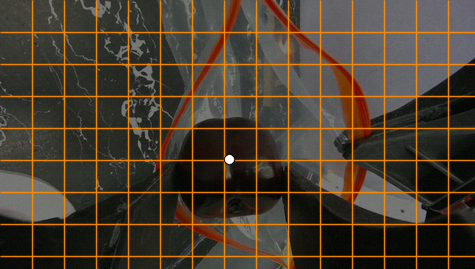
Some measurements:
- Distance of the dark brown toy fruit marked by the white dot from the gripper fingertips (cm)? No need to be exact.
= 3
